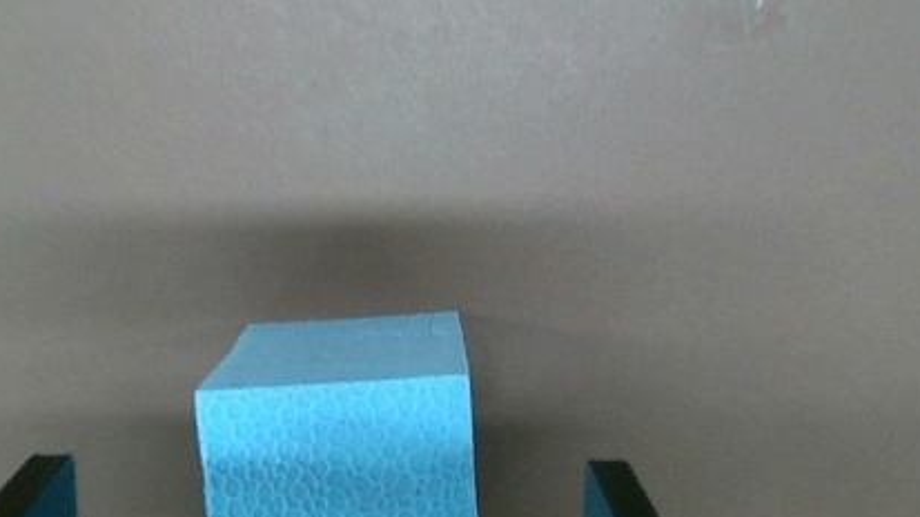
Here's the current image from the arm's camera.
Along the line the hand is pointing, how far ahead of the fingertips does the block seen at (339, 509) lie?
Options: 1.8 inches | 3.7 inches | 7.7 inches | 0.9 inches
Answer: 0.9 inches
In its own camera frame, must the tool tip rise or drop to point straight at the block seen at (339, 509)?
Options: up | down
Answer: down
